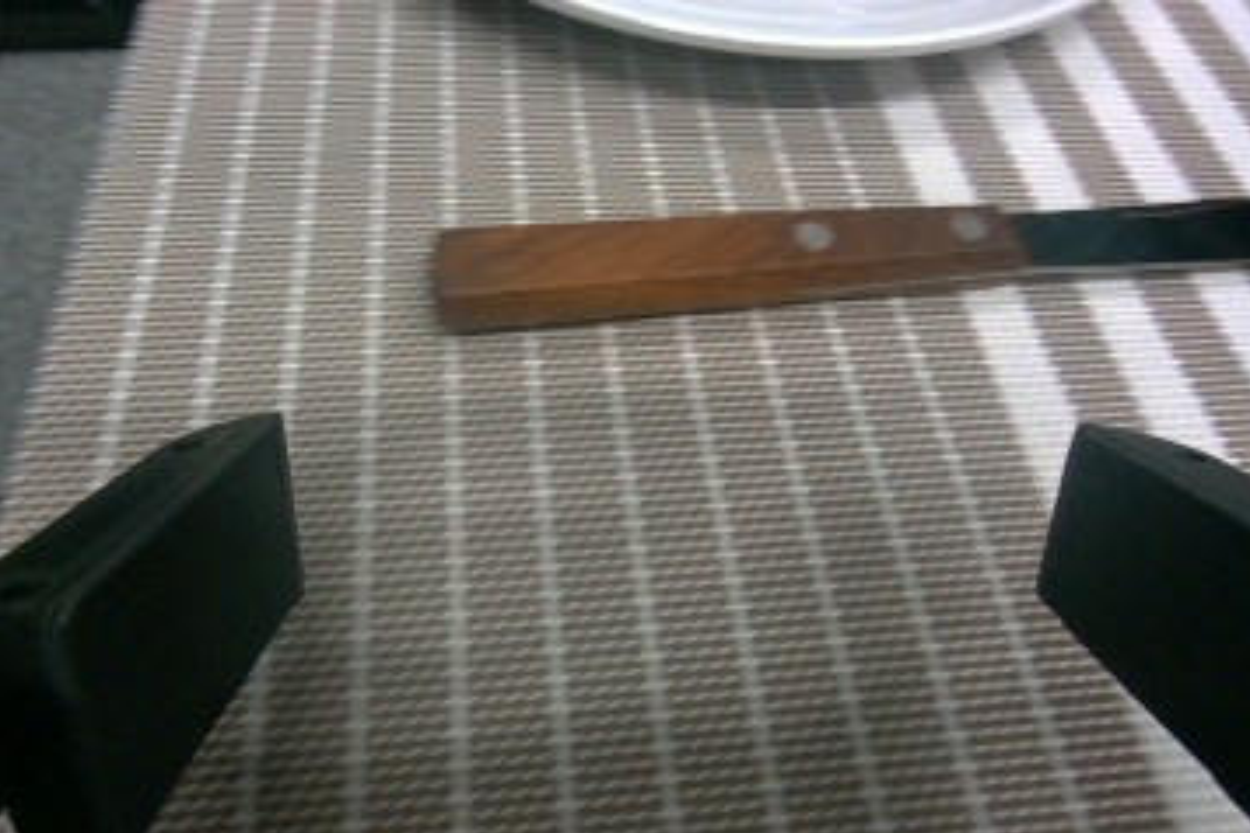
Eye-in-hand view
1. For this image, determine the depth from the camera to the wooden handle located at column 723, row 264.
0.127 metres from the camera.
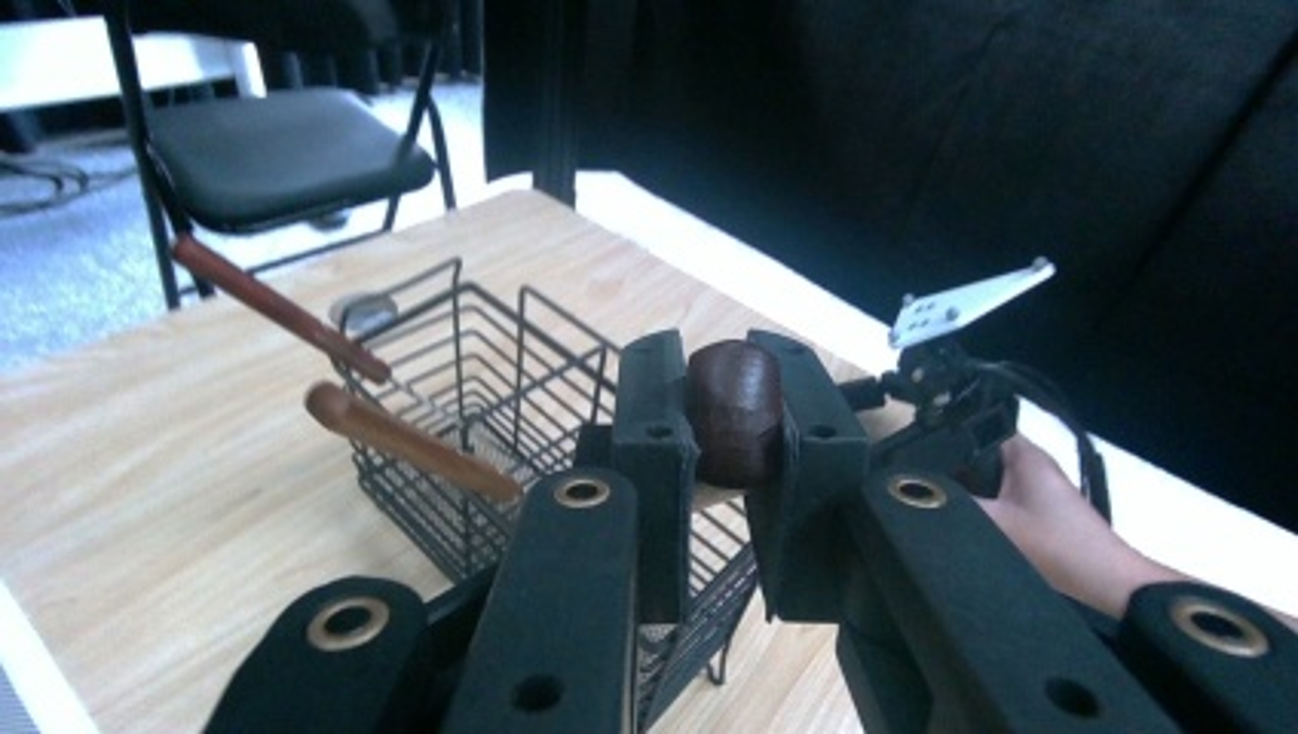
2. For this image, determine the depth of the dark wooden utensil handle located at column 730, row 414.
0.085 metres from the camera.
